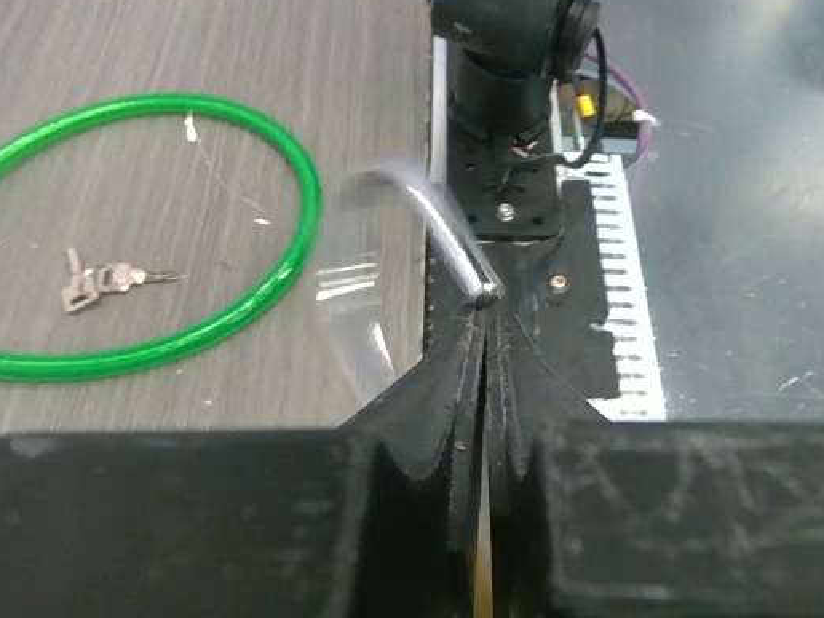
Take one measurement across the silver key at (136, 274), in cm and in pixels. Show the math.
Physical size ~ 3.5 cm
Edges: (98, 280), (165, 271)
Size in pixels = sqrt((165 - 98)**2 + (280 - 271)**2) = 68 px
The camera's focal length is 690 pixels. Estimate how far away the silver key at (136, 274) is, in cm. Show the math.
Depth = focal length * physical size / size in pixels = 690 * 3.5 / 68 = 35.5 cm
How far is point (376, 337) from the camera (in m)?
0.375
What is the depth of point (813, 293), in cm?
42.4
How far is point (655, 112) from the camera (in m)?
0.493
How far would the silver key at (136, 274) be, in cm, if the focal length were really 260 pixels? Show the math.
Depth = focal length * physical size / size in pixels = 260 * 3.5 / 68 = 13.4 cm
